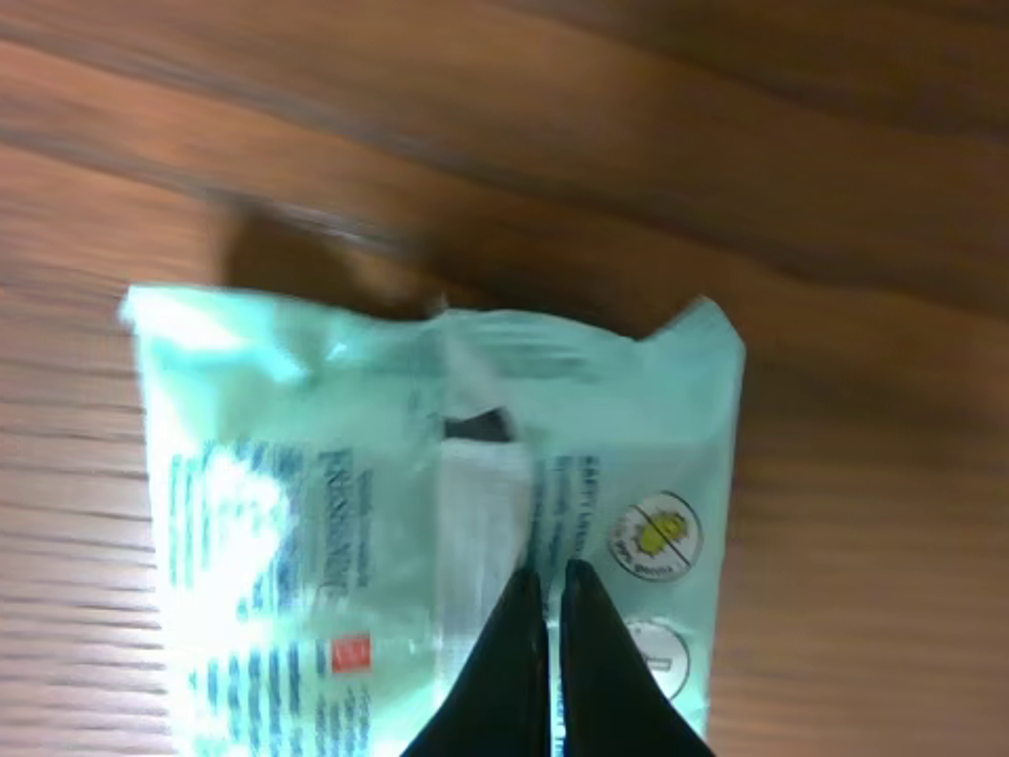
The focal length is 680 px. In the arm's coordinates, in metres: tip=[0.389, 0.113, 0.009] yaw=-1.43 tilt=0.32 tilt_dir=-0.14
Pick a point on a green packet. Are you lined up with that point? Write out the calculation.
Green packet: pixel (389, 461)
Where the gripper would land: (524, 566)
Offset right in the picture ≈ -0.020 m
Offset up in the picture ≈ 0.022 m
Picture right, in the arm's axes = (cos(yaw), sin(yaw)) = (cos(-1.43), sin(-1.43)) = (0.140, -0.990)
Picture up, in the arm's axes = (-sin(yaw), cos(yaw)) = (0.990, 0.140)
Move = offset right · picture right + offset up · picture up = -0.020 · (0.140, -0.990) + 0.022 · (0.990, 0.140) = (0.019, 0.023) m
New position = tip + move = (0.389, 0.113) + (0.019, 0.023) = (0.408, 0.136) m
Length of the move = √(0.019² + 0.023²) = 0.030 m
Lined up (within 0.02 m)? 0.030 ≥ 0.02, so no
